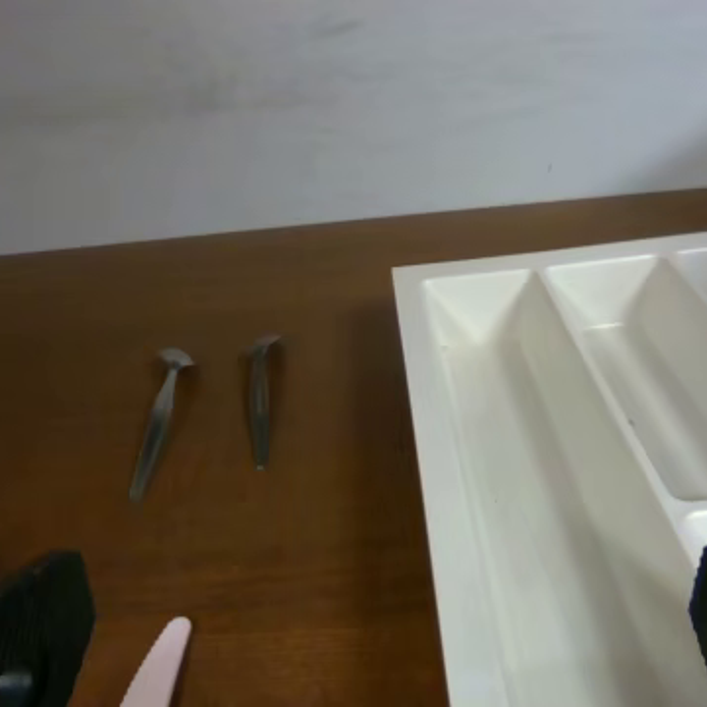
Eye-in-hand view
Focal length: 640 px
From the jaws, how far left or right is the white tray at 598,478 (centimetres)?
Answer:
Right by 9.9 centimetres.
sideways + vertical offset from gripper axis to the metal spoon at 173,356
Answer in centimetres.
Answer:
Left by 15.3 centimetres, down by 12.1 centimetres.
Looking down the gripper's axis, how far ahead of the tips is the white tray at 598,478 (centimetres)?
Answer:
18.3 centimetres.
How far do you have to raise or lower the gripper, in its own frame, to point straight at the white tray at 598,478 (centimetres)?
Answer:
Down by 11.9 centimetres.
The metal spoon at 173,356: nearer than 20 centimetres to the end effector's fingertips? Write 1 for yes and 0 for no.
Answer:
0
